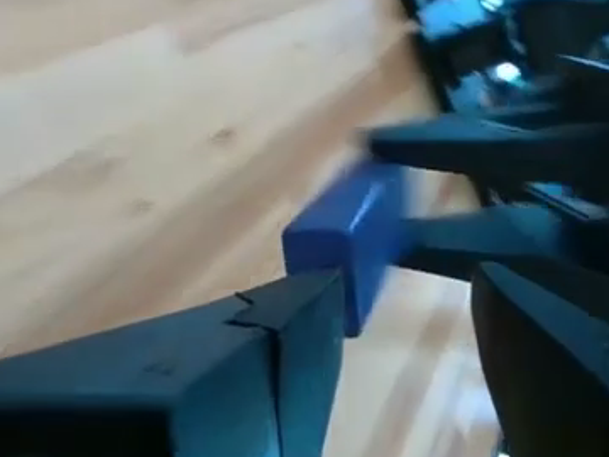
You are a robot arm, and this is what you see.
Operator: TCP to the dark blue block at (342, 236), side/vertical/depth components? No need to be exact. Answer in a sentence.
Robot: Shift 0.01 metres left, 0.01 metres up and 0.00 metres forward.
